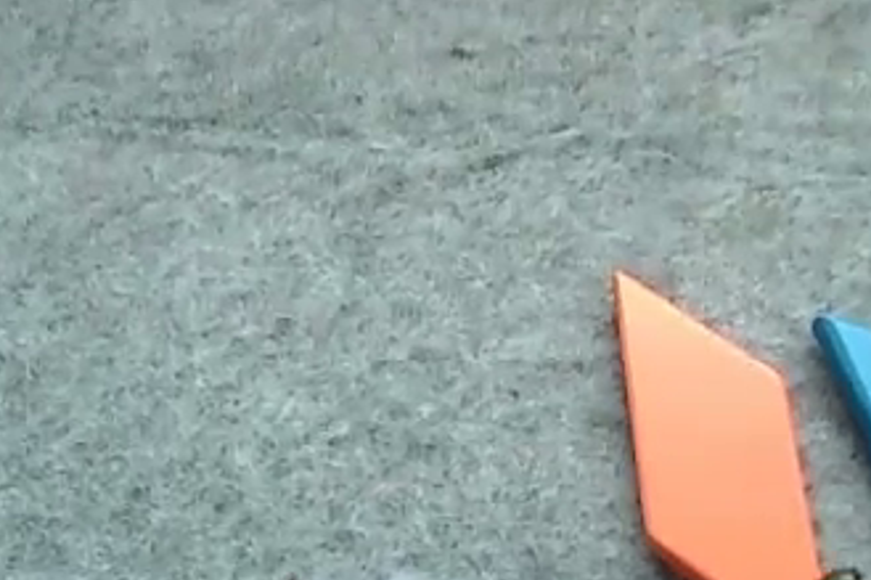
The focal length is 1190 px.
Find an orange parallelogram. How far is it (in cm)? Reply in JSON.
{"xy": [721, 483], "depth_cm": 18.9}
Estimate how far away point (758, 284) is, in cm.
20.9
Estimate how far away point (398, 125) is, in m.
0.238
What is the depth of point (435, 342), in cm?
21.9
